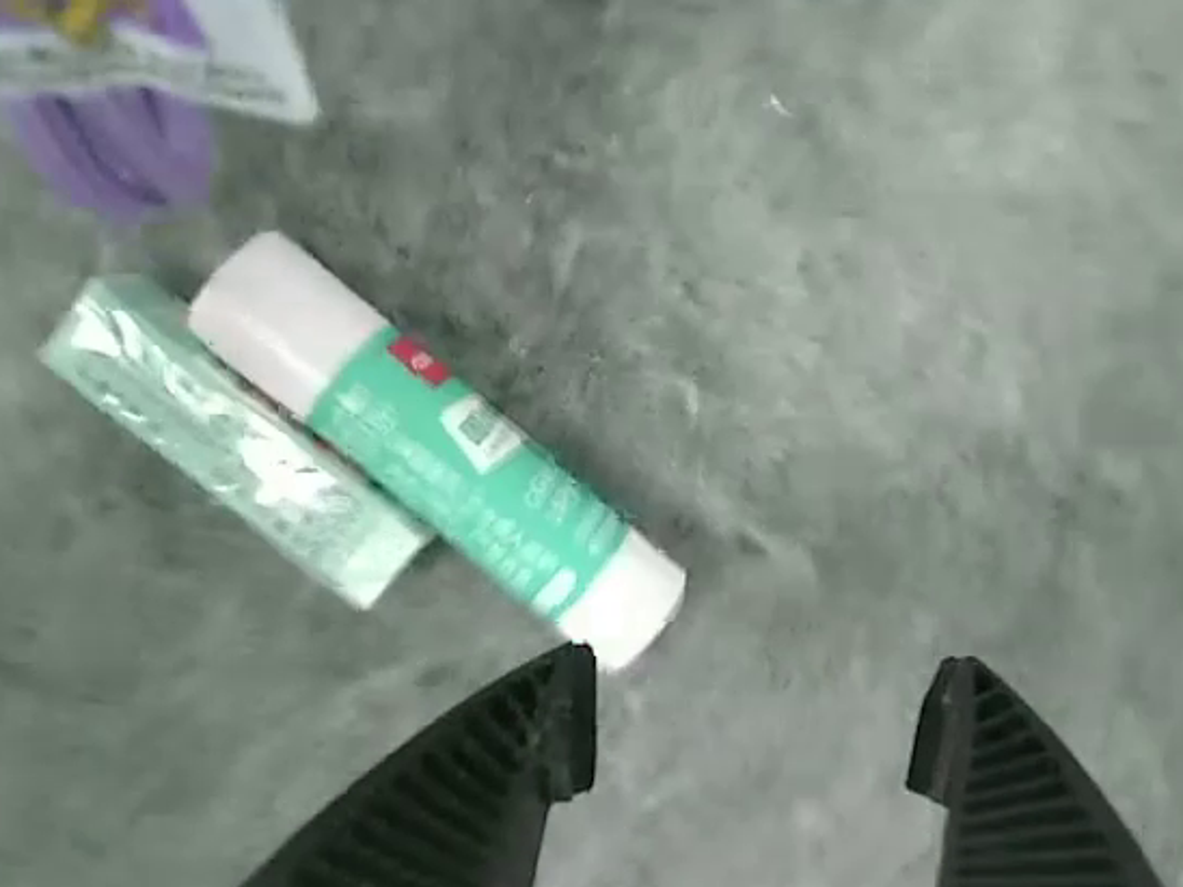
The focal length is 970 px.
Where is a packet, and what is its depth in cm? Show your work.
Location: (238, 462)
Edges: (73, 301), (404, 569)
Apparent size = √((404 − 73)² + (569 − 301)²) = 426 px
Physical size ≈ 5.9 cm
Distance from the camera = focal length × physical size ÷ apparent size = 970 × 5.9 ÷ 426 = 13.4 cm
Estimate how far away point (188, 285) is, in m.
0.153
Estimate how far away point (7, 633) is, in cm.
16.5
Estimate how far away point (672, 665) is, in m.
0.168
